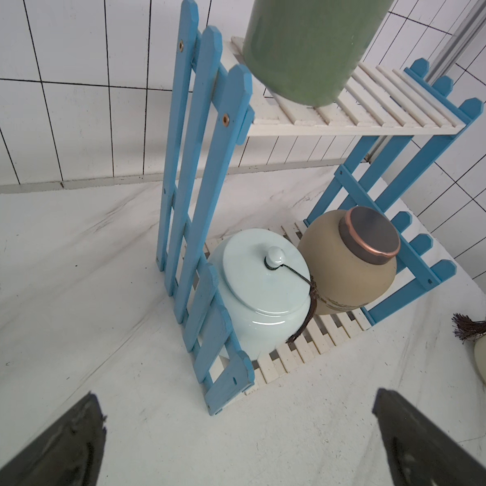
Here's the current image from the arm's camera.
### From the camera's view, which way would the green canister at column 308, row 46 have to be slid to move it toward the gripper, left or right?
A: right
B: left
B: left

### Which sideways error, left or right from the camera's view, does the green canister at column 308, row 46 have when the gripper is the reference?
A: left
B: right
B: right

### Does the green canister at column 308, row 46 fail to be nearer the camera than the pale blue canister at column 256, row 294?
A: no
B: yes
A: no

